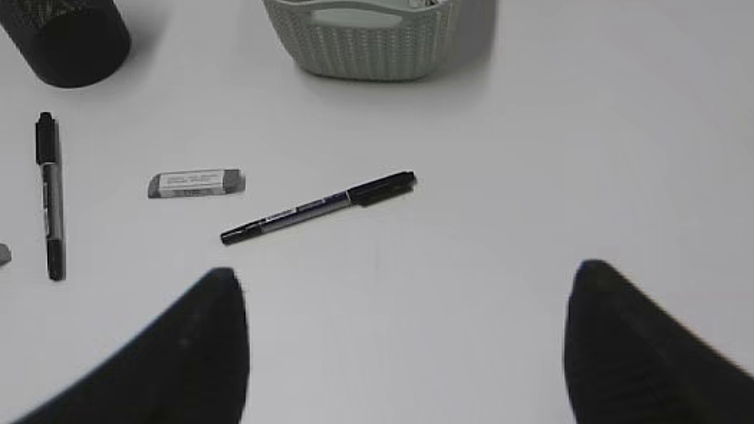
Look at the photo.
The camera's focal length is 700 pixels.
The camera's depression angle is 60 deg.
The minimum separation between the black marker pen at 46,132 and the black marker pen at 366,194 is 10.0 centimeters.
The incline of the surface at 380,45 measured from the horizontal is 81 deg.
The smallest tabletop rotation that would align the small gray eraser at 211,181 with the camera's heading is 86 deg.
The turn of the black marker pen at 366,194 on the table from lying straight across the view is 18 deg.
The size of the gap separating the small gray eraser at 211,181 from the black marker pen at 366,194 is 3.2 centimeters.
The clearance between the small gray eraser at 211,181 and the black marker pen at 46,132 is 5.5 centimeters.
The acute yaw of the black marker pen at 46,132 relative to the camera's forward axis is 11 deg.
